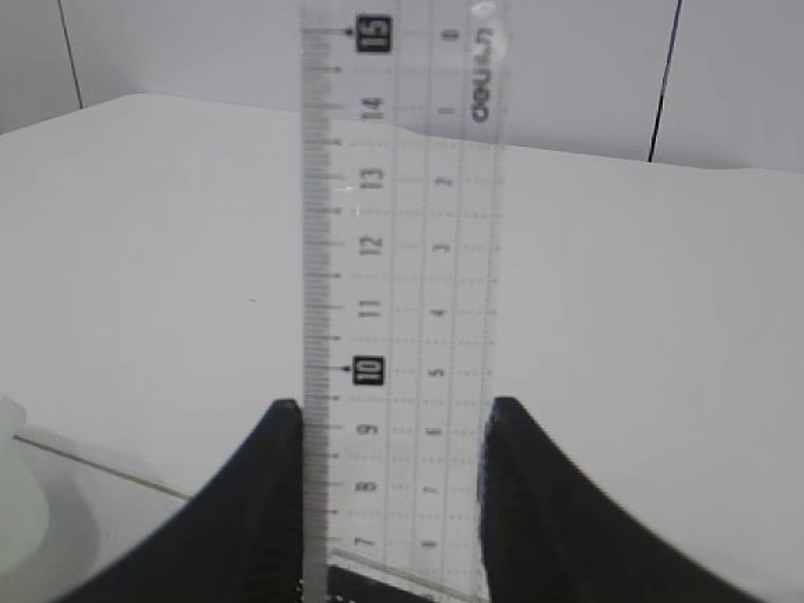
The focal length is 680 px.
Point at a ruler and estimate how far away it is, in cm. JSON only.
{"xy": [404, 76], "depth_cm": 10.3}
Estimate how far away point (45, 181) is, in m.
0.672
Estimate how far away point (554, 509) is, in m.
0.082
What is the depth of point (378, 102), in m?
0.104
